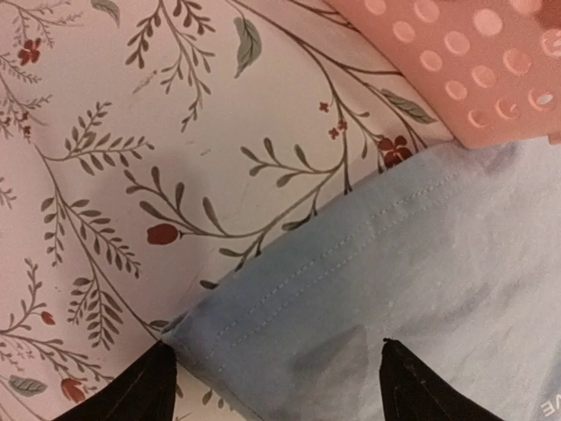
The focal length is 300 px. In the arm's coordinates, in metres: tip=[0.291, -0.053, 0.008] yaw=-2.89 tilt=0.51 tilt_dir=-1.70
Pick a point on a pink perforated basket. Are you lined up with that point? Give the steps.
Pink perforated basket: at (473, 61)
Where the gripper would land: (274, 349)
Offset right in the picture ≈ 0.061 m
Offset up in the picture ≈ 0.100 m
Picture right, in the arm's axes = (cos(yaw), sin(yaw)) = (cos(-2.89), sin(-2.89)) = (-0.969, -0.249)
Picture up, in the arm's axes = (-sin(yaw), cos(yaw)) = (0.249, -0.969)
Move = offset right × picture right + offset up × picture up = 0.061 × (-0.969, -0.249) + 0.100 × (0.249, -0.969) = (-0.034, -0.112) m
Goal = tip + move = (0.291, -0.053) + (-0.034, -0.112) = (0.257, -0.165) m
Length of the move = √((-0.034)² + (-0.112)²) = 0.117 m
Lined up (within 0.02 m)? 0.117 ≥ 0.02, so no
